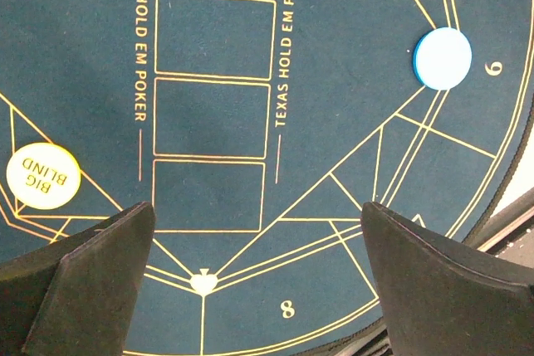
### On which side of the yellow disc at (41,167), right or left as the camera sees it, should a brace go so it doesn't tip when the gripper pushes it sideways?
left

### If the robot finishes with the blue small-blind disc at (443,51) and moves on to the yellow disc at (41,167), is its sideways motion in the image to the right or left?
left

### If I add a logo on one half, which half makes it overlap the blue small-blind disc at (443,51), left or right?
right

